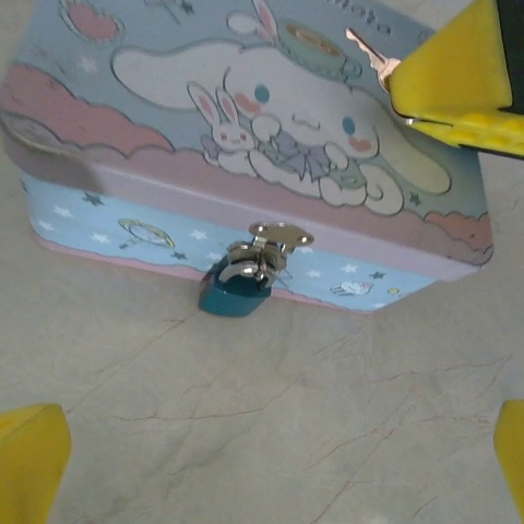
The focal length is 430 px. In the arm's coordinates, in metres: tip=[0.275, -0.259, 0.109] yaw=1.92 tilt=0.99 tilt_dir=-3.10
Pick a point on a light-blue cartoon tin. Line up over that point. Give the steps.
Light-blue cartoon tin: at (295, 109)
Going straight down, the gripper lands at: (185, 449)
Error right in the image ~ 0.010 m
Error up in the image ~ 0.107 m
Image right, in the arm's axes = (cos(yaw), sin(yaw)) = (cos(1.92), sin(1.92)) = (-0.342, 0.940)
Image up, in the arm's axes = (-sin(yaw), cos(yaw)) = (-0.940, -0.342)
Move = error right * image right + error up * image up = 0.010 * (-0.342, 0.940) + 0.107 * (-0.940, -0.342) = (-0.104, -0.027) m
Target = tip + move = (0.275, -0.259) + (-0.104, -0.027) = (0.171, -0.286) m
Distance to move = sqrt((-0.104)**2 + (-0.027)**2) = 0.107 m
Lined up before the move (within 0.02 m)? 0.107 >= 0.02, so no
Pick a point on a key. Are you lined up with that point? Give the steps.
Key: at (371, 55)
Going straight down, the gripper lands at: (185, 449)
Error right in the image ~ 0.046 m
Error up in the image ~ 0.150 m
Image right, in the arm's axes = (cos(yaw), sin(yaw)) = (cos(1.92), sin(1.92)) = (-0.342, 0.940)
Image up, in the arm's axes = (-sin(yaw), cos(yaw)) = (-0.940, -0.342)
Move = error right * image right + error up * image up = 0.046 * (-0.342, 0.940) + 0.150 * (-0.940, -0.342) = (-0.157, -0.008) m
Target = tip + move = (0.275, -0.259) + (-0.157, -0.008) = (0.118, -0.267) m
Distance to move = sqrt((-0.157)**2 + (-0.008)**2) = 0.157 m
Lined up (within 0.02 m)? 0.157 >= 0.02, so no
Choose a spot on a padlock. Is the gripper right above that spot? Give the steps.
Padlock: at (237, 289)
Going straight down, the gripper lands at: (185, 449)
Error right in the image ~ 0.008 m
Error up in the image ~ 0.057 m
Image right, in the arm's axes = (cos(yaw), sin(yaw)) = (cos(1.92), sin(1.92)) = (-0.342, 0.940)
Image up, in the arm's axes = (-sin(yaw), cos(yaw)) = (-0.940, -0.342)
Move = error right * image right + error up * image up = 0.008 * (-0.342, 0.940) + 0.057 * (-0.940, -0.342) = (-0.056, -0.012) m
Target = tip + move = (0.275, -0.259) + (-0.056, -0.012) = (0.219, -0.271) m
Distance to move = sqrt((-0.056)**2 + (-0.012)**2) = 0.057 m
Lined up (within 0.02 m)? 0.057 >= 0.02, so no
